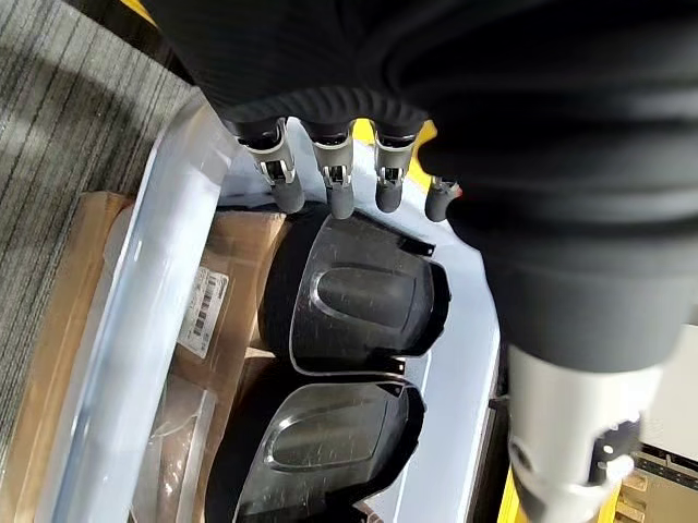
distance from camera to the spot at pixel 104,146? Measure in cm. 48.4 centimeters
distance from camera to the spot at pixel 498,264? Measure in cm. 6.1 centimeters
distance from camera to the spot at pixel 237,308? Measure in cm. 25.9 centimeters
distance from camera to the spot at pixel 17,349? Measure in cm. 43.2 centimeters
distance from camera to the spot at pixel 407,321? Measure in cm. 36.2 centimeters
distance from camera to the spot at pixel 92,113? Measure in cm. 47.1 centimeters
